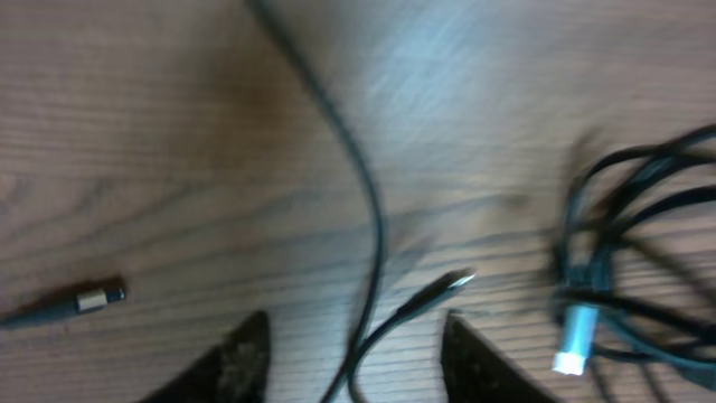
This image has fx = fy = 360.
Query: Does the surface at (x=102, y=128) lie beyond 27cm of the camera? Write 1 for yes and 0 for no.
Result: 0
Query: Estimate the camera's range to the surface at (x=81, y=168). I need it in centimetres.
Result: About 14.5cm.
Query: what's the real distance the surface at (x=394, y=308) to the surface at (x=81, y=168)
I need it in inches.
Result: About 5.8in.
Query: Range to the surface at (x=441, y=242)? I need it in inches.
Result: About 6.5in.
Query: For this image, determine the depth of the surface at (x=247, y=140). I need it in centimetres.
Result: About 14.6cm.
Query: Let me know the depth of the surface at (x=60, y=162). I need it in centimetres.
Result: About 14.4cm.
